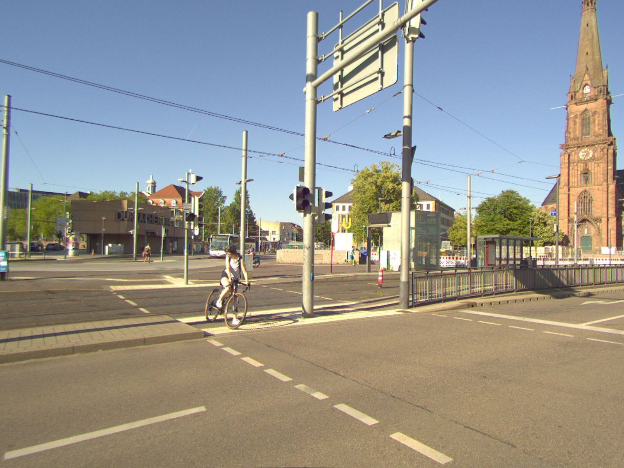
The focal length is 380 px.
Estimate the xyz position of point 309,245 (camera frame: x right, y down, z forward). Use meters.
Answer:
(-0.06, 0.25, 9.04)

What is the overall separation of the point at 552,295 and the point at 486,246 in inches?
766

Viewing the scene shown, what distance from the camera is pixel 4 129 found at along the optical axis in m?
16.0

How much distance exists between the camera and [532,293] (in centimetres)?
1401

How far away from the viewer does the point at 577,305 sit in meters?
11.4

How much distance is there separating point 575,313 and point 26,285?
54.7ft

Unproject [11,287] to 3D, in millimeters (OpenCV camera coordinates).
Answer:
(-9786, 1669, 12195)

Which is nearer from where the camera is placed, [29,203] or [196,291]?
[196,291]

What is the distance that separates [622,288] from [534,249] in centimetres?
3762

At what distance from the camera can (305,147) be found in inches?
357

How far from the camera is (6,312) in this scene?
8.80 metres

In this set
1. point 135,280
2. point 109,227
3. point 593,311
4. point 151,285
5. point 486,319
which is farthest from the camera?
point 109,227

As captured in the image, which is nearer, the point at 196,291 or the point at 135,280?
the point at 196,291

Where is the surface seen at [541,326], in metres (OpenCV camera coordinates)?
(4.70, 1.82, 8.03)

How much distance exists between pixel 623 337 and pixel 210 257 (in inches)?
1491

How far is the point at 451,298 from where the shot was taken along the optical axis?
1183 centimetres

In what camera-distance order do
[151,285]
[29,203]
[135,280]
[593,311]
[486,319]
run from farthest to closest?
1. [29,203]
2. [135,280]
3. [151,285]
4. [593,311]
5. [486,319]

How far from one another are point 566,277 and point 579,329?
1123 cm

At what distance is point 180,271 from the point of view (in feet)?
65.5

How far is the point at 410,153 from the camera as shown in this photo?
1083cm

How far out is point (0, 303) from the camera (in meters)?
9.98

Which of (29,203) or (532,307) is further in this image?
(29,203)

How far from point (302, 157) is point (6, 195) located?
49.2ft
